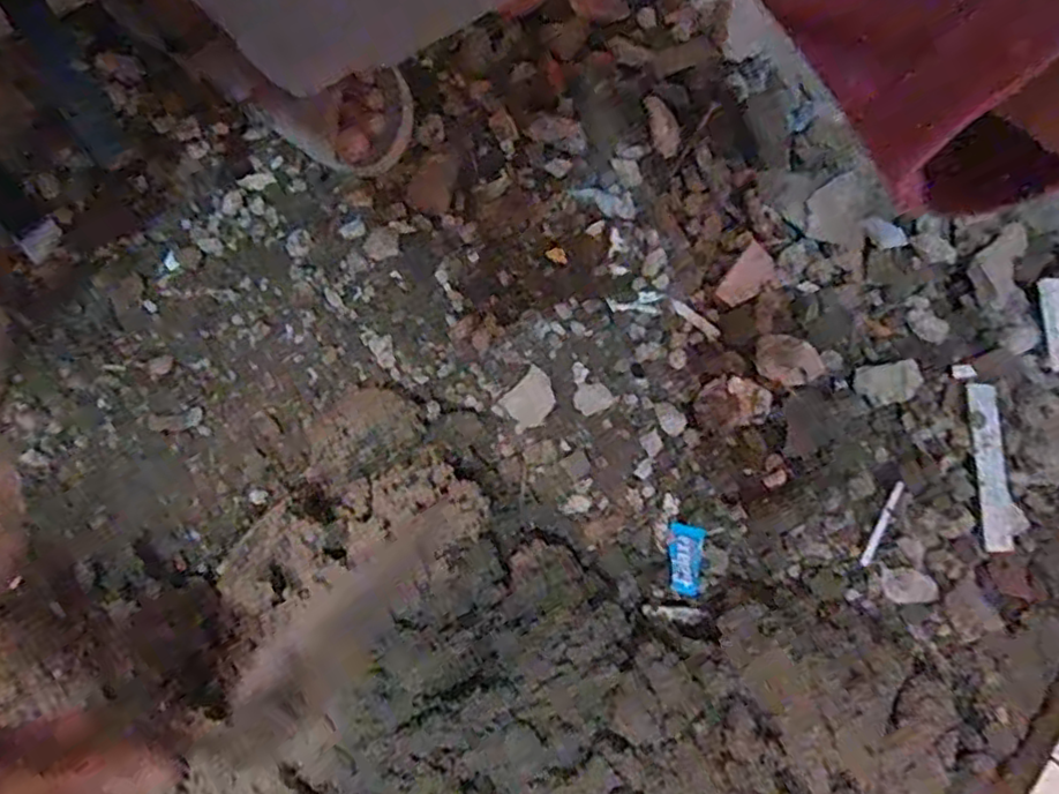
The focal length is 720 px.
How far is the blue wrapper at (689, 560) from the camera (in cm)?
51.0
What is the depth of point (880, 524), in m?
0.514
